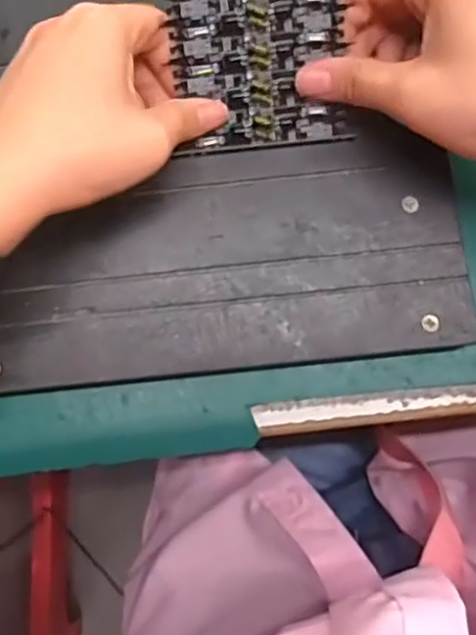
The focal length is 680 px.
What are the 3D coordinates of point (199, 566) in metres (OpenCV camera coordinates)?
(-0.024, 0.151, 0.437)

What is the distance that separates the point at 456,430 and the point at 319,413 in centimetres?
25.8

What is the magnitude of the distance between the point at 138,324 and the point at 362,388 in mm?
104

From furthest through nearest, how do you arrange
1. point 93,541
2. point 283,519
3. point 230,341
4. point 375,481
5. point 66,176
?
1. point 93,541
2. point 375,481
3. point 283,519
4. point 230,341
5. point 66,176

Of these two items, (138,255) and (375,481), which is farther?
(375,481)

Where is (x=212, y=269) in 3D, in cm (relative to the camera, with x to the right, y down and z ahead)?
(-1.2, -2.1, 30.0)

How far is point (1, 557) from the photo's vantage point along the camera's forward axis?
103.1cm

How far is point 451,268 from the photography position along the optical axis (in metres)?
0.301

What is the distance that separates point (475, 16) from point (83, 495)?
85.8 cm

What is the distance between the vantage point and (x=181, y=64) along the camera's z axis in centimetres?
28.2

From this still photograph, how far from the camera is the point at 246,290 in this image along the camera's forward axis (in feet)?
0.975

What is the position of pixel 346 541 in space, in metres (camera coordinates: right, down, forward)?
(0.059, 0.122, 0.396)

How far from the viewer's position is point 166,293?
0.297m

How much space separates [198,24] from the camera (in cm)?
27.4

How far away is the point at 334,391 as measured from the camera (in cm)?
31.3

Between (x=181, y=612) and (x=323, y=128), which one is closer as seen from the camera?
(x=323, y=128)

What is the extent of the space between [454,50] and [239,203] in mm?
107

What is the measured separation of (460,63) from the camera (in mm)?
246

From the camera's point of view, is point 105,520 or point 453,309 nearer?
point 453,309

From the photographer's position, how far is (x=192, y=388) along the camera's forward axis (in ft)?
1.009

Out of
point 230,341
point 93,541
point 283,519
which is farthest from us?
point 93,541

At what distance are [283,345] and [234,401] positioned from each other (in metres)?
0.034

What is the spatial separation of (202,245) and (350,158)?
0.079 metres
